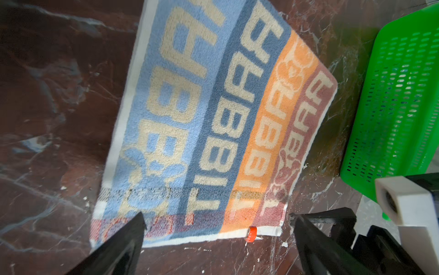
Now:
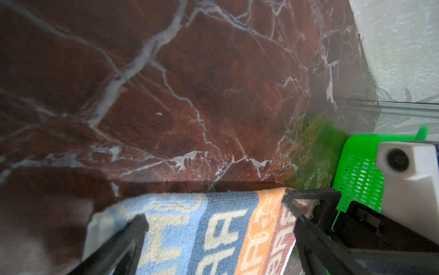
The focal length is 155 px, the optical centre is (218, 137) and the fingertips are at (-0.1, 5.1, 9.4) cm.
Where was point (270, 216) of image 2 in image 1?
[299, 72]
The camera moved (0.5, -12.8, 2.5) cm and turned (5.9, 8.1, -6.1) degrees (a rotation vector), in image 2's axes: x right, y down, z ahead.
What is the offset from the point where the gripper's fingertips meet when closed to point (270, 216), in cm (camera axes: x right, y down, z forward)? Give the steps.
Match in image 1: (299, 72)
Lens distortion: small, but non-square pixels can throw off triangulation
Estimated depth ≈ 18.3 cm
Right of the camera ≈ 6.1 cm
Down from the camera ≈ 8.8 cm
From the fingertips = (right, down, depth) − fingertips = (6.1, 8.8, 18.3) − (-0.1, 5.1, 9.4) = (6.2, 3.7, 8.9) cm
Would the fingertips close on that exact spot? no
